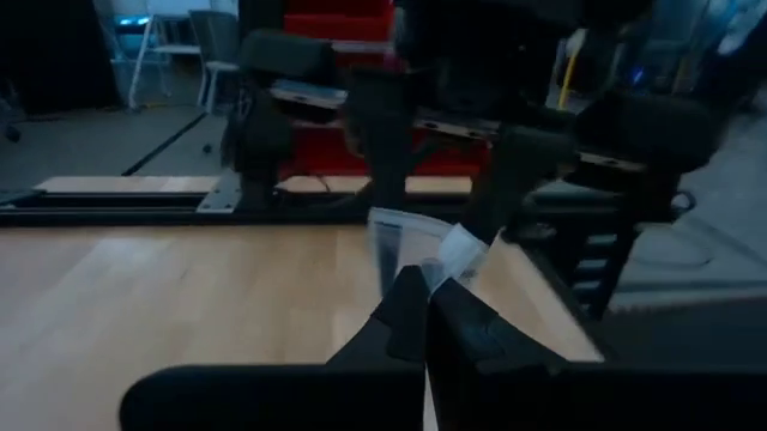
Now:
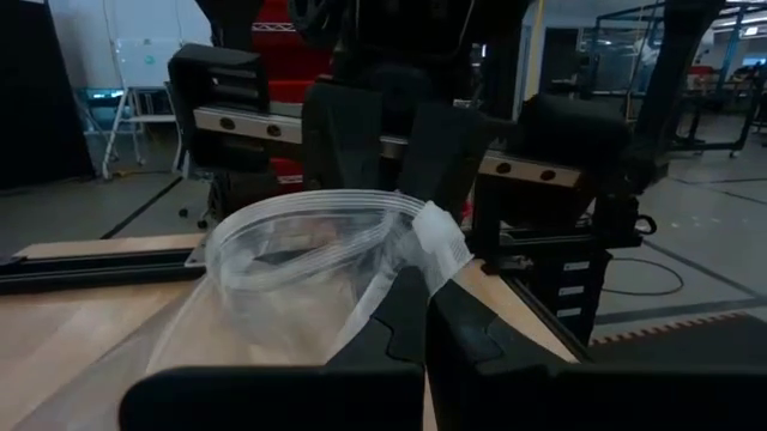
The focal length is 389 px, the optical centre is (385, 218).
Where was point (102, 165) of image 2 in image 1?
[129, 96]
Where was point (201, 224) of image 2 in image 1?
[222, 162]
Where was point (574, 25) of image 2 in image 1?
out of view
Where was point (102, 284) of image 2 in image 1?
[117, 223]
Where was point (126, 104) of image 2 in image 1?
[151, 32]
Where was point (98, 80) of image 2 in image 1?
[124, 5]
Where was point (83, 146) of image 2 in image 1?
[111, 76]
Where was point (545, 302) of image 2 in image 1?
[563, 274]
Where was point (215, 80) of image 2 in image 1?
moved
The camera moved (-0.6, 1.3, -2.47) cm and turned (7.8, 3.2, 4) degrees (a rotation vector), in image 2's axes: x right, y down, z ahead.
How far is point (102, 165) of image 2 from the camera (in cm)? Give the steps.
In image 1: (129, 96)
Lens distortion: small
Without the rotation = (129, 96) rotated by (-7.8, -3.2, -4) degrees = (99, 167)
Shift in x = 99 - 102 = -3 px, too small to triangulate
Depth by eye ≈ 398.2 cm
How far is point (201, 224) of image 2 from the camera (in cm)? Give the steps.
In image 1: (222, 162)
Lens distortion: small
Without the rotation = (222, 162) rotated by (-7.8, -3.2, -4) degrees = (196, 227)
Shift in x = 196 - 201 = -5 px, too small to triangulate
Depth by eye ≈ 276.9 cm
